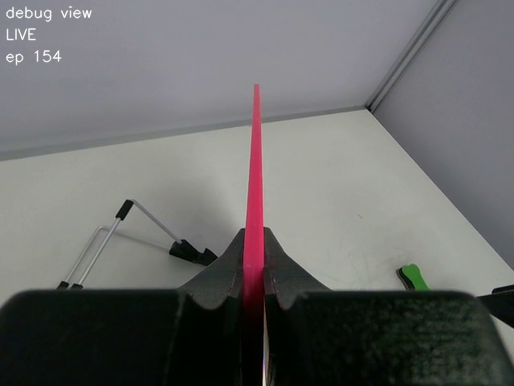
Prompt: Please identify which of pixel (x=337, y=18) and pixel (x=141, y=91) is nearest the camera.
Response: pixel (x=141, y=91)

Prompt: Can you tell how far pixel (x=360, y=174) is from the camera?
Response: 29.3 inches

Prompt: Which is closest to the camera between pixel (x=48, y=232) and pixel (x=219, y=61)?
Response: pixel (x=48, y=232)

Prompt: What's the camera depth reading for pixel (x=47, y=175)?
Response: 19.5 inches

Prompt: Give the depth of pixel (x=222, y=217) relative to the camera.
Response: 21.6 inches

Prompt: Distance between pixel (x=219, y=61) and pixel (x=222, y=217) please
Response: 11.0 inches

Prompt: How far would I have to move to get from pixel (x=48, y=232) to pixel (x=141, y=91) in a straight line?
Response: 10.5 inches

